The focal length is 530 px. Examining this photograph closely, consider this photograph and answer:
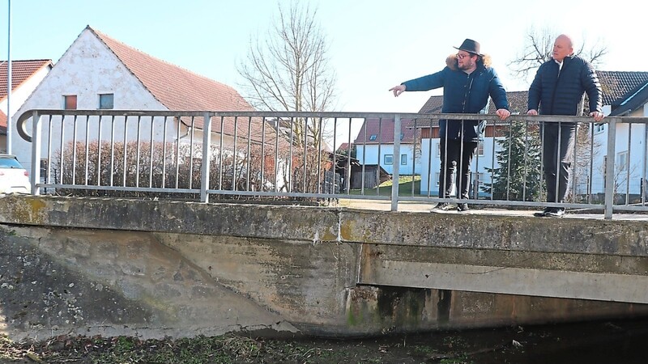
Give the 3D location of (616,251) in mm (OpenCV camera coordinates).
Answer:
(2422, 580, 4371)

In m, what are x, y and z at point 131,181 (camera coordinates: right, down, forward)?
(-2.59, -0.01, 7.10)

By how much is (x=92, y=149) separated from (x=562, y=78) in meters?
7.08

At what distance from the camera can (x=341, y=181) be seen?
5965 millimetres

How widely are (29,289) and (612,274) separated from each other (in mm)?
5580

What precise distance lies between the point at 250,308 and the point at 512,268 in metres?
2.57

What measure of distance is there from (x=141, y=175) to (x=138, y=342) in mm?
2684

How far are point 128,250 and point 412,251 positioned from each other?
9.45 feet

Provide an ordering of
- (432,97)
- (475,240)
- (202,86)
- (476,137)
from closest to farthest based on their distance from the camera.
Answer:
1. (475,240)
2. (476,137)
3. (202,86)
4. (432,97)

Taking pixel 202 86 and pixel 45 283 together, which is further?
pixel 202 86

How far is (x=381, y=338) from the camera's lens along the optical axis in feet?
18.0

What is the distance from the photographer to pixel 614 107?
2844 cm

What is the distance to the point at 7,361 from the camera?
4.74m

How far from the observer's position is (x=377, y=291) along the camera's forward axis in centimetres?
539

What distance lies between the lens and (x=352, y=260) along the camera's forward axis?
16.7 ft

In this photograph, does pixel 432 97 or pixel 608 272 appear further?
pixel 432 97

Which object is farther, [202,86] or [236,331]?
[202,86]

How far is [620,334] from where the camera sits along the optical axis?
6.35m

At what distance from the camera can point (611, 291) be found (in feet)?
15.4

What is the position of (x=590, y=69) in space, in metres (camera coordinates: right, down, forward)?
(2.51, -1.05, 4.97)

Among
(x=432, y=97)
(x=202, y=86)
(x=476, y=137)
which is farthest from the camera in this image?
(x=432, y=97)

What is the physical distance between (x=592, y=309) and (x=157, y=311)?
17.0 ft

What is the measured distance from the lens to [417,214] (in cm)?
470
